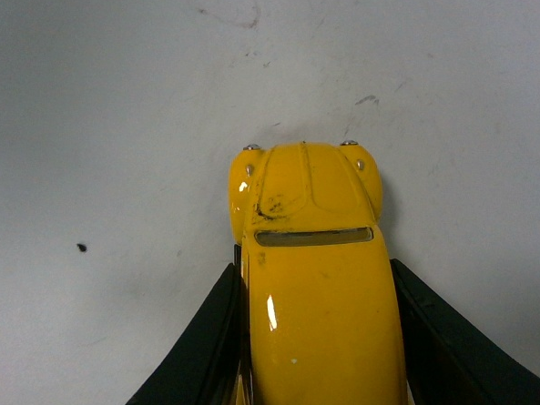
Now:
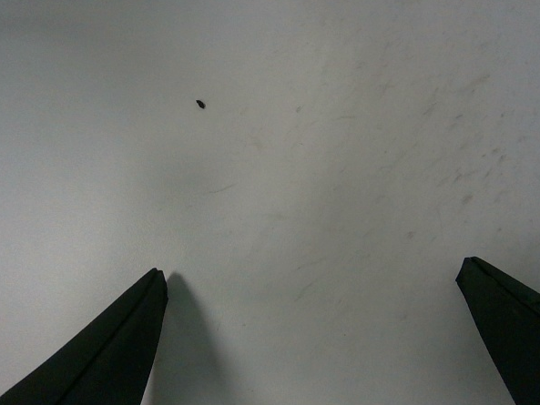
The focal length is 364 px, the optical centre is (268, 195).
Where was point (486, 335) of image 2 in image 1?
on the gripper
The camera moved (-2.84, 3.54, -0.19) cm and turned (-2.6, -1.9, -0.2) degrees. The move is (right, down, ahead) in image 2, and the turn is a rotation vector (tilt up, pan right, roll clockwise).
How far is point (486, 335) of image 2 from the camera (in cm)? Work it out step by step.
Match in image 1: it moves with the camera, so can't triangulate
Depth ≈ 8.8 cm
